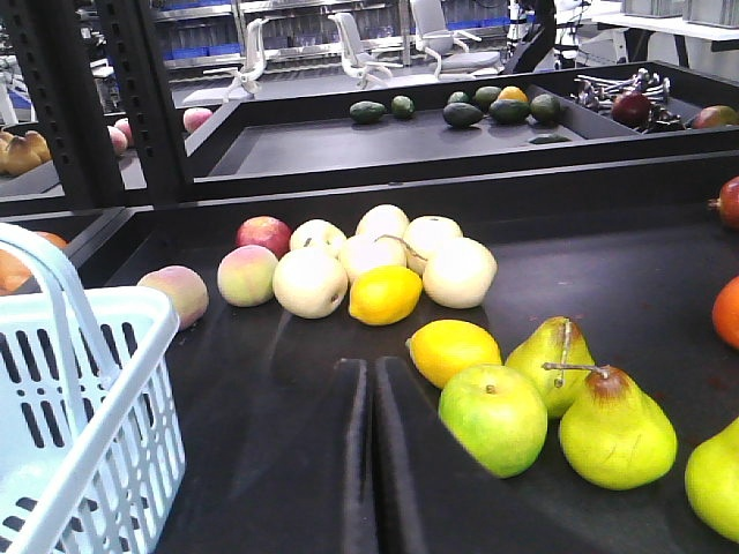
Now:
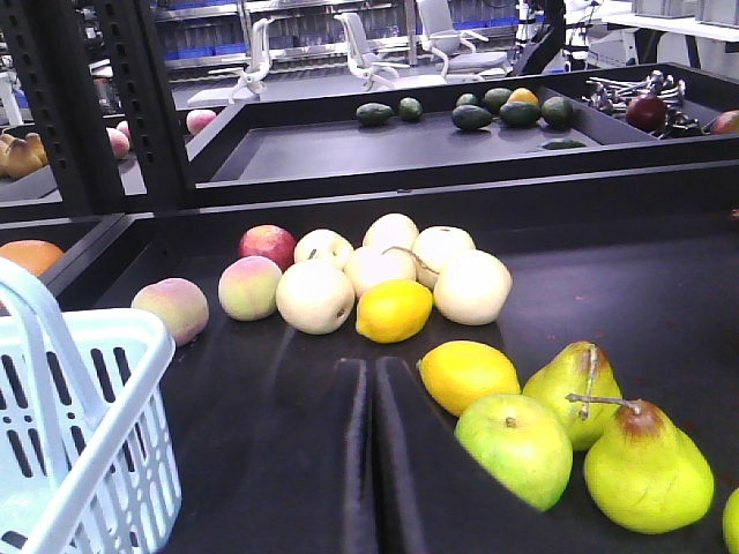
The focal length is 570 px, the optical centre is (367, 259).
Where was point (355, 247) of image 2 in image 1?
[348, 236]
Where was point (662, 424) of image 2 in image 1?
[628, 387]
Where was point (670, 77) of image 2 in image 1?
[655, 75]
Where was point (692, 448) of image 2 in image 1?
[656, 410]
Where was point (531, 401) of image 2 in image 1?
[510, 370]
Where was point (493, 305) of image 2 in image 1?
[479, 289]
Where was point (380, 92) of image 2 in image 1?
[373, 91]
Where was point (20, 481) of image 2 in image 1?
[33, 452]
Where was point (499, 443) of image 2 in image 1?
[479, 407]
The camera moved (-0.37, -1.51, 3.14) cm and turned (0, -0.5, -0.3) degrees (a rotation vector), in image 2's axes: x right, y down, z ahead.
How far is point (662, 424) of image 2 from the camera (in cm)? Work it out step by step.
Same point in image 1: (628, 387)
Lens distortion: small
Without the rotation = (628, 387) rotated by (0, 0.5, 0.3) degrees = (633, 389)
Disparity in y = 389 − 424 = -35 px
Pixels from centre = 389 − 259 = 130 px
Depth = (focal length × move down − pixels from centre × move ahead) / disparity = (570 × (-1.51) − 130 × 3.14) / (-35) = (-860.7 − 408.2) / (-35) = -1268.9 / (-35) = 36.3 cm
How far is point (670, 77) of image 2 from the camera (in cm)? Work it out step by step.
Same point in image 1: (655, 75)
Lens distortion: small
Without the rotation = (655, 75) rotated by (0, 0.5, 0.3) degrees = (662, 76)
Disparity in x = 662 − 670 = -8 px, too small to triangulate
Depth ≈ 147.0 cm
